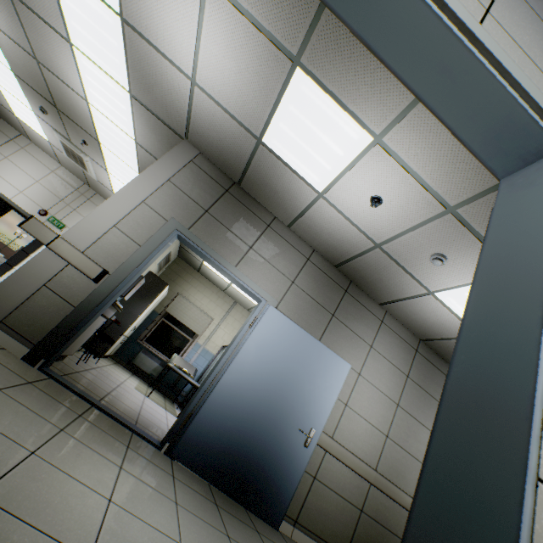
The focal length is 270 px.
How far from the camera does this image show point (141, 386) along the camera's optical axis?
612 centimetres

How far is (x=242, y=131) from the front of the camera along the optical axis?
3346mm

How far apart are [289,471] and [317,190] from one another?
3.37 metres

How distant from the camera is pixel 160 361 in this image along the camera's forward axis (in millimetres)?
7551

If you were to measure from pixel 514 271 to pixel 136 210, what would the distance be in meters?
3.75

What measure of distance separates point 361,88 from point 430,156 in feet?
2.75

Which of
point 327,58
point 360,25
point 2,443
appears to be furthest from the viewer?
point 327,58

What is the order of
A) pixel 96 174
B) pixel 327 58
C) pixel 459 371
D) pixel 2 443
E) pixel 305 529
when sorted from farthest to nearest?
pixel 96 174, pixel 305 529, pixel 327 58, pixel 2 443, pixel 459 371

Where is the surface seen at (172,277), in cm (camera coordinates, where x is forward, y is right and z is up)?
(831, -303, -19)

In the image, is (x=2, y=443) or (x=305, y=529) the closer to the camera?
(x=2, y=443)

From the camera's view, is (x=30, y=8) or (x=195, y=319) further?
(x=195, y=319)

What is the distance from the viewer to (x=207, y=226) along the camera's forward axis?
150 inches

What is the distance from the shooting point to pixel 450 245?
2.97m

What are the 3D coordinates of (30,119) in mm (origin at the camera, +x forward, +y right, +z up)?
(6625, -5869, 3716)

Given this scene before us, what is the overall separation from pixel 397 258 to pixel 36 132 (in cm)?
923

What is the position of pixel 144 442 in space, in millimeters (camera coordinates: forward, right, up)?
(2836, -1325, -1786)

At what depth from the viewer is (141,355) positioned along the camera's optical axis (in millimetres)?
7344

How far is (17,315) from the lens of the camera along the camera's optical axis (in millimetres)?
2793

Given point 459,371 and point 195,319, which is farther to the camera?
point 195,319

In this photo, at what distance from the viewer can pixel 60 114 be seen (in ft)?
18.3

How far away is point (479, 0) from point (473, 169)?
60.0 inches

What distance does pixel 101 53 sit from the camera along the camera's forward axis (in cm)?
365

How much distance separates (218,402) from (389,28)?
11.2 feet
